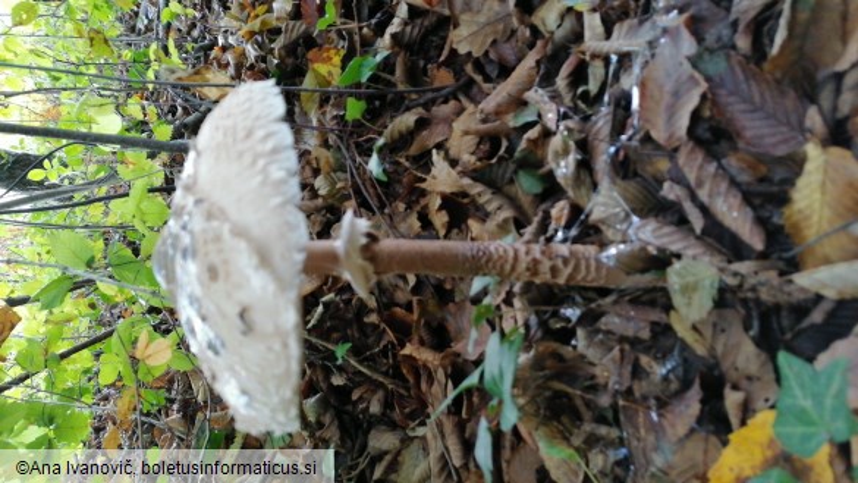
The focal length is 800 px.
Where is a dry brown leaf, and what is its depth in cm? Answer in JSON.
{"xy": [671, 88], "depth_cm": 43.7}
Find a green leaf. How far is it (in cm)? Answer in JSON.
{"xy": [811, 405], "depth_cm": 34.7}
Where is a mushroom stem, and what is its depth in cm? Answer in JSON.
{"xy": [474, 260], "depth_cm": 42.8}
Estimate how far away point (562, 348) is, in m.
0.484
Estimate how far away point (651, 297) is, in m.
0.446
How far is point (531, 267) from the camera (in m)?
0.437
